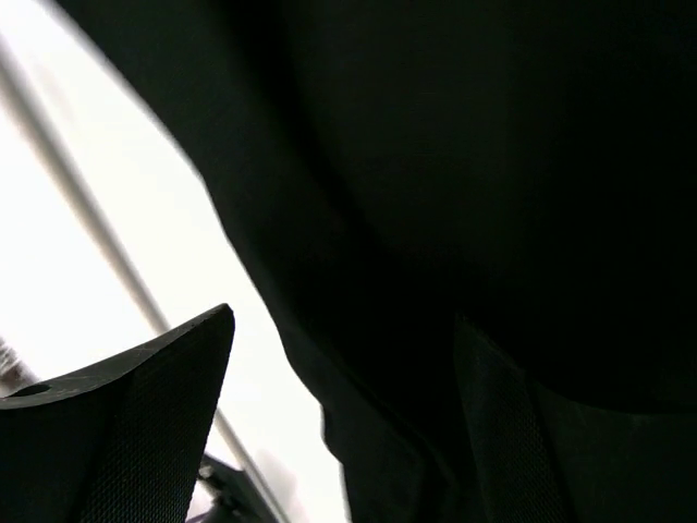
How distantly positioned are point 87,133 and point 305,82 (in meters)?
0.131

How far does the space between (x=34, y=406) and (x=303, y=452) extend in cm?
25.2

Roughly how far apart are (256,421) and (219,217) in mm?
188

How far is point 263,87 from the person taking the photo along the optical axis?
126 mm

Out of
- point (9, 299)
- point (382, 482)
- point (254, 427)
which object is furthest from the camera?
point (9, 299)

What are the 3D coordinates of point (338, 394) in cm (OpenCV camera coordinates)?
(-0.8, 5.3, 16.6)

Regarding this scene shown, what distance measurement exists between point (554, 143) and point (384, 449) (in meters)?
0.128

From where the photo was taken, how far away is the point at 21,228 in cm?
29.0

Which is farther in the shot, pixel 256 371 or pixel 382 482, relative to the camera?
pixel 256 371

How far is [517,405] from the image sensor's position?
0.282 feet

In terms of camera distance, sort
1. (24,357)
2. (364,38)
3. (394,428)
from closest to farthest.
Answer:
1. (364,38)
2. (394,428)
3. (24,357)

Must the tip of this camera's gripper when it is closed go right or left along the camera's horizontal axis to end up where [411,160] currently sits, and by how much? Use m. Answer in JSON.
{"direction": "right", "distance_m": 0.020}

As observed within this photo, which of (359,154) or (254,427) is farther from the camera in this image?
(254,427)

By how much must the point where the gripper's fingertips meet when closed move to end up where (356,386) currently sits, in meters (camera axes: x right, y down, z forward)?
(0.005, 0.027, 0.007)

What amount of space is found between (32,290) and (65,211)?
0.549 ft

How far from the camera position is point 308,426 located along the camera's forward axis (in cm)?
26.0

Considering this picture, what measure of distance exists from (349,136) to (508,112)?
44 mm

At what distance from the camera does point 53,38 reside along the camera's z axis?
0.167 metres

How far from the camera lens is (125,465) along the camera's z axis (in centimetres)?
8.1

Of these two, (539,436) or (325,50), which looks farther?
(325,50)

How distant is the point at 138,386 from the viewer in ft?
0.281

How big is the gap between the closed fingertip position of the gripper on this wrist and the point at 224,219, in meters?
0.056

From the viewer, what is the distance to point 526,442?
0.082 metres

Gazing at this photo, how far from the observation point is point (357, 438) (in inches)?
6.87

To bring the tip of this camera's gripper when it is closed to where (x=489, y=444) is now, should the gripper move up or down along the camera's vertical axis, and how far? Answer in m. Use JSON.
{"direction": "down", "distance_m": 0.027}

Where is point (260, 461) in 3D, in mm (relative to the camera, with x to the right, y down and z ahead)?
(-79, 164, 343)

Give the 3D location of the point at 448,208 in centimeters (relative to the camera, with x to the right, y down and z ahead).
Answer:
(2.5, -1.4, 11.9)
